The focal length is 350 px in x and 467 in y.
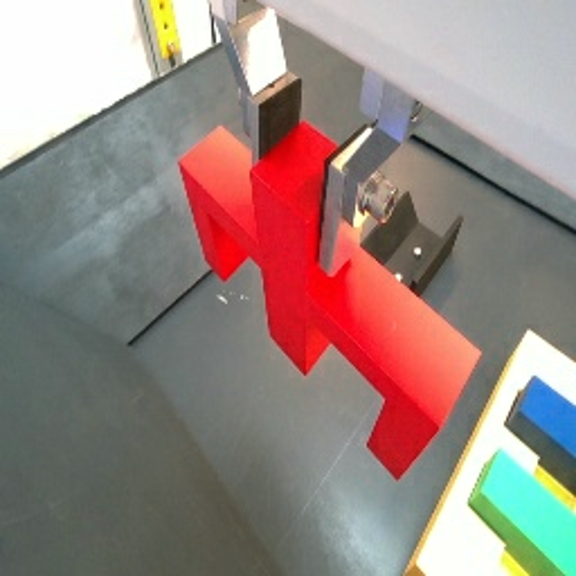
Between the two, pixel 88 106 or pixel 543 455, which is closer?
pixel 543 455

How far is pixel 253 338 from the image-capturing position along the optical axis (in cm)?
45.2

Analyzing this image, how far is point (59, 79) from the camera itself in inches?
18.88

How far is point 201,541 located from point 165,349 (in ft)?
0.663

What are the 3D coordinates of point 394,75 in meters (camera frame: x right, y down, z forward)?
(0.022, -0.032, 0.068)

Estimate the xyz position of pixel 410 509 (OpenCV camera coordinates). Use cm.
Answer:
(12.8, 16.3, 34.7)

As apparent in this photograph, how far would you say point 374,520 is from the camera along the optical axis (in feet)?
1.127

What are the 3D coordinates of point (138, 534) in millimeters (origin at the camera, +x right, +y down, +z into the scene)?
(-108, 139, 265)

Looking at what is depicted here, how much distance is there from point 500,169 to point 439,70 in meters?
0.610

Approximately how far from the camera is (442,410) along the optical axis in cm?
13.7

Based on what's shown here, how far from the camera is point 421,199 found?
565 mm

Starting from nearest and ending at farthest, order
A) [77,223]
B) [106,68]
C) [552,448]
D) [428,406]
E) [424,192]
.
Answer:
[428,406] < [552,448] < [77,223] < [106,68] < [424,192]

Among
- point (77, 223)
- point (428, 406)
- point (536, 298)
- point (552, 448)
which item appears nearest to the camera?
point (428, 406)

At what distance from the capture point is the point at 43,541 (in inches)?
8.83

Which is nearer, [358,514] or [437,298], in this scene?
[358,514]

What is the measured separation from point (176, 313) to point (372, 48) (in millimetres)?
440

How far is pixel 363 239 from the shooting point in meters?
0.527

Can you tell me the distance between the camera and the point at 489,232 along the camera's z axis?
52.2 centimetres

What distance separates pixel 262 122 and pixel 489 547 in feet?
1.002

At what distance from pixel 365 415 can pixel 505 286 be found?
0.247 meters

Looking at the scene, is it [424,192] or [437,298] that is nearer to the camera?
[437,298]

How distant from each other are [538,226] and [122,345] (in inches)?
23.76

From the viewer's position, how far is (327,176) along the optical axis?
0.128 metres
